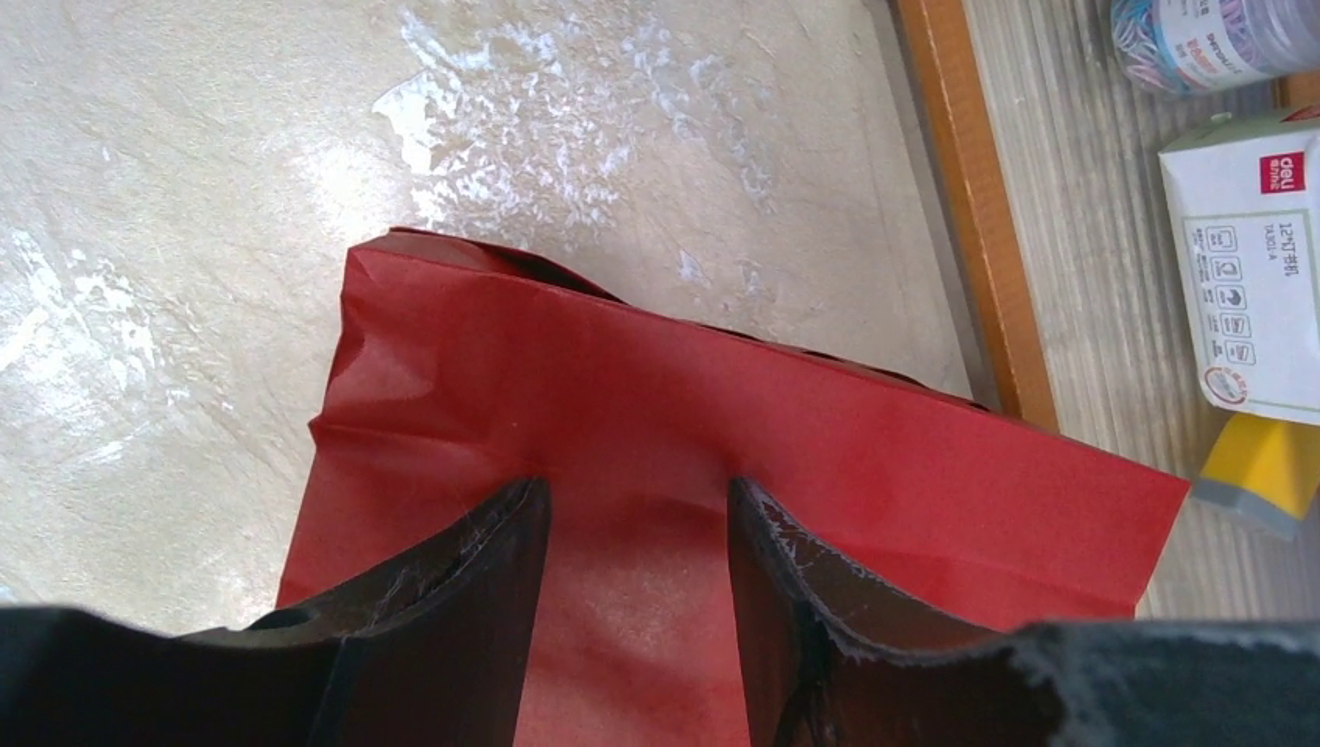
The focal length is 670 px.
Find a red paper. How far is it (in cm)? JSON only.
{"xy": [506, 377], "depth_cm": 14.6}
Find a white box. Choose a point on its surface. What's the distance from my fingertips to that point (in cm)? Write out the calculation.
Where the fingertips would meet: pixel (636, 489), depth ~ 14.8 cm
White box: pixel (1239, 164), depth ~ 23.0 cm
Ahead = object depth - fingertip depth = 23.0 - 14.8 = 8.2 cm
Right of the fingertips ~ 20.5 cm
Down from the fingertips ~ -9.9 cm
Distance = sqrt(ahead**2 + right**2 + down**2) = sqrt(8.2**2 + 20.5**2 + (-9.9)**2) = 24.2 cm
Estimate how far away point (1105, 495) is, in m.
0.186
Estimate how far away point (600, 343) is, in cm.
15.0
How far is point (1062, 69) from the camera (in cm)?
24.6
